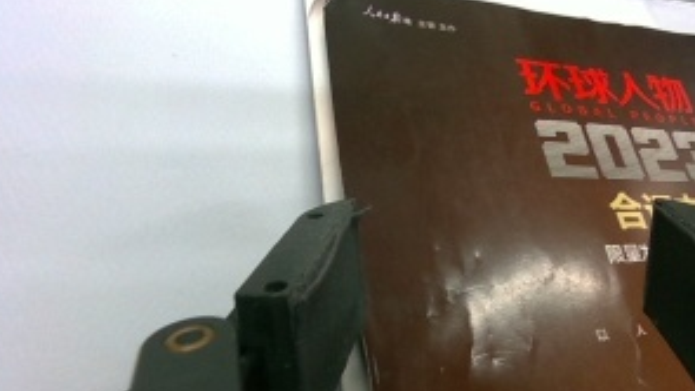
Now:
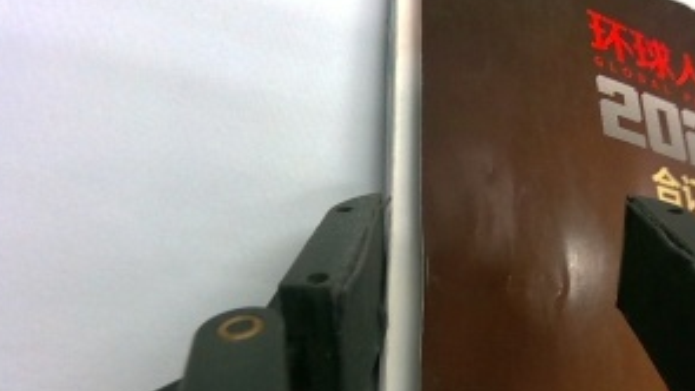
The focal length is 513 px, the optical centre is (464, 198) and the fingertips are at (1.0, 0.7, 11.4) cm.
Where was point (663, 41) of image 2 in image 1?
[599, 66]
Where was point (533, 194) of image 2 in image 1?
[485, 259]
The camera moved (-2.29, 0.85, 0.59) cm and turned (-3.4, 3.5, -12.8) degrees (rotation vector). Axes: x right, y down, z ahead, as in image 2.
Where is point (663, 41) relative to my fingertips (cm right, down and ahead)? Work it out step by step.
Match in image 1: (599, 66)
Lens distortion: small
Corrected for the turn = (599, 66) rotated by (3.4, -3.5, 12.8) degrees = (597, 66)
Shift in x = 597 − 663 = -66 px
Pixels from centre = 597 − 464 = 133 px
Depth = (focal length × move right − pixels from centre × move ahead) ÷ shift = (513 × (-2.29) − 133 × 0.59) ÷ (-66) = (-1174.77 − 78.47) ÷ (-66) = -1253.24 ÷ (-66) = 19.0 cm
Right of the camera = (x − centre x) × depth ÷ focal length = (663 − 464) × 19.0 ÷ 513 = 7.4 cm
Down from the camera = (y − centre y) × depth ÷ focal length = (41 − 198) × 19.0 ÷ 513 = -5.8 cm
From the fingertips = (right, down, depth) − fingertips = (7.4, -5.8, 19.0) − (1.0, 0.7, 11.4) = (6.4, -6.5, 7.6) cm
If I closed now, would that point be between the fingertips? no
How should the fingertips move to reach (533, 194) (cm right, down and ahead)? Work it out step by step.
Match in image 1: (485, 259)
Lens distortion: small
Corrected for the turn = (485, 259) rotated by (3.4, -3.5, 12.8) degrees = (443, 228)
Shift in x = 443 − 533 = -90 px
Pixels from centre = 443 − 464 = -21 px
Depth = (focal length × move right − pixels from centre × move ahead) ÷ shift = (513 × (-2.29) − (-21) × 0.59) ÷ (-90) = (-1174.77 − (-12.39)) ÷ (-90) = -1162.38 ÷ (-90) = 12.9 cm
Right of the camera = (x − centre x) × depth ÷ focal length = (533 − 464) × 12.9 ÷ 513 = 1.7 cm
Down from the camera = (y − centre y) × depth ÷ focal length = (194 − 198) × 12.9 ÷ 513 = -0.1 cm
From the fingertips = (right, down, depth) − fingertips = (1.7, -0.1, 12.9) − (1.0, 0.7, 11.4) = (0.7, -0.8, 1.5) cm
If I closed now, would that point be between the fingertips? no
